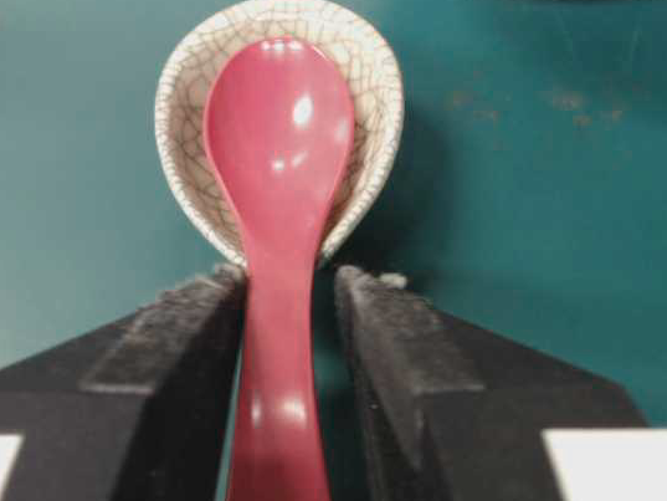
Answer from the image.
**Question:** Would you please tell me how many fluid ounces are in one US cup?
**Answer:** 8 US fluid ounces

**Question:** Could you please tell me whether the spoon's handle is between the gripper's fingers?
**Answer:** Yes, it is.

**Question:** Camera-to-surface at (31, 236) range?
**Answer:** I'd estimate 21.6 cm.

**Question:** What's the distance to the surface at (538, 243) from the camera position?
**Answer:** The depth is 20.9 cm.

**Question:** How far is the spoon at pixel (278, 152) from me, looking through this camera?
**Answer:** The spoon at pixel (278, 152) sits about 20.3 cm away.

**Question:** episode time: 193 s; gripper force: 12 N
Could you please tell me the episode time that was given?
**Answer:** 193 s

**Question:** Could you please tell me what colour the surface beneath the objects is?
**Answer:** Teal green

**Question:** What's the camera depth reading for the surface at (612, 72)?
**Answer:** Roughly 24.2 cm.

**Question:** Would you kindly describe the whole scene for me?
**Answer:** A glossy pinkish-red spoon rests in a small cream-coloured dish with a crackled pattern. The dish sits on a teal surface that has a few brownish marks on it. Two dark gripper fingers reach in from the bottom of the view, one on either side of the spoon's handle.

